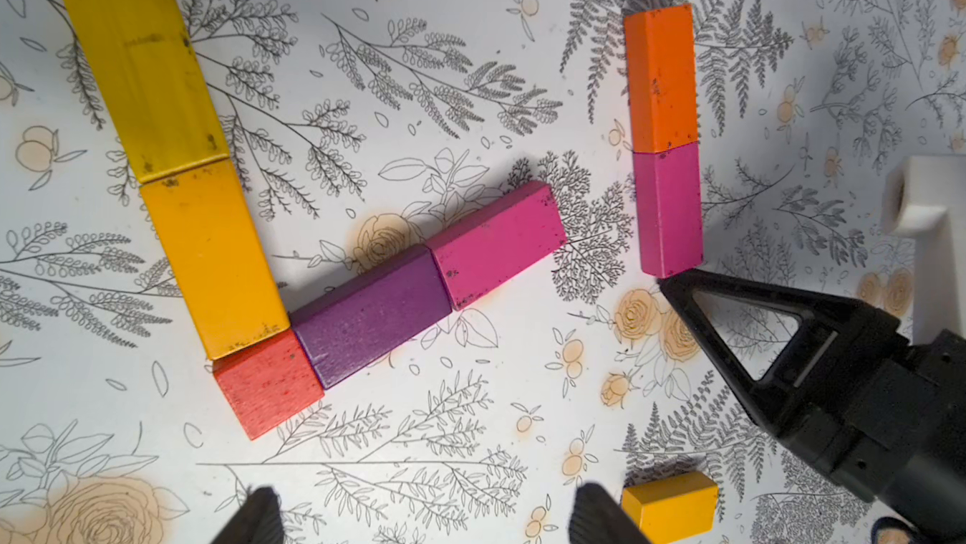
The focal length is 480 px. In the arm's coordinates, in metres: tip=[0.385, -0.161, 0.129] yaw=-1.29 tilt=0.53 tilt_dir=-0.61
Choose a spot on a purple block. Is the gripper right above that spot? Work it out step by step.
Purple block: pixel (359, 320)
Spot straight below the gripper: (316, 341)
Offset right in the picture ≈ 0.017 m
Offset up in the picture ≈ 0.005 m
Picture right, in the arm's axes = (cos(yaw), sin(yaw)) = (cos(-1.29), sin(-1.29)) = (0.277, -0.961)
Picture up, in the arm's axes = (-sin(yaw), cos(yaw)) = (0.961, 0.277)
Move = offset right × picture right + offset up × picture up = 0.017 × (0.277, -0.961) + 0.005 × (0.961, 0.277) = (0.010, -0.015) m
Goal = tip + move = (0.385, -0.161) + (0.010, -0.015) = (0.395, -0.176) m
Distance to move = √(0.010² + (-0.015)²) = 0.018 m
Lined up (within 0.02 m)? 0.018 < 0.02, so yes
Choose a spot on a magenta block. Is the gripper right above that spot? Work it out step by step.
Magenta block: pixel (664, 171)
Spot straight below the gripper: (316, 341)
Offset right in the picture ≈ 0.169 m
Offset up in the picture ≈ 0.058 m
Picture right, in the arm's axes = (cos(yaw), sin(yaw)) = (cos(-1.29), sin(-1.29)) = (0.277, -0.961)
Picture up, in the arm's axes = (-sin(yaw), cos(yaw)) = (0.961, 0.277)
Move = offset right × picture right + offset up × picture up = 0.169 × (0.277, -0.961) + 0.058 × (0.961, 0.277) = (0.103, -0.146) m
Goal = tip + move = (0.385, -0.161) + (0.103, -0.146) = (0.488, -0.307) m
Distance to move = √(0.103² + (-0.146)²) = 0.179 m
Lined up (within 0.02 m)? 0.179 ≥ 0.02, so no
